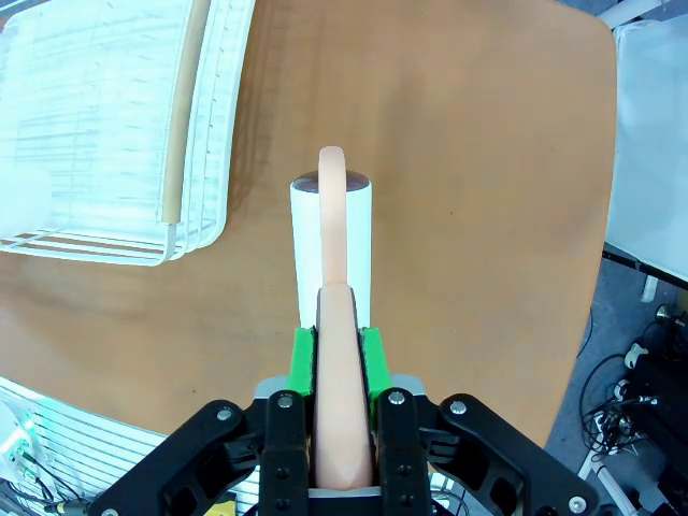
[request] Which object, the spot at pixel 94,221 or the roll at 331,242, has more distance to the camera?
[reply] The spot at pixel 94,221.
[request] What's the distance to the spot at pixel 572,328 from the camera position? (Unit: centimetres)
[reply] 41.7 cm.
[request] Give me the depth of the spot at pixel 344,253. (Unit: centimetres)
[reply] 17.3 cm.
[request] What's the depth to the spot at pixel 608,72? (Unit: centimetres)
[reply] 35.0 cm.
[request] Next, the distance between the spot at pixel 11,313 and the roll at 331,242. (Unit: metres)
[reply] 0.576 m.
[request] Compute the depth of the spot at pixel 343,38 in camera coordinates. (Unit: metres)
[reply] 0.357 m.
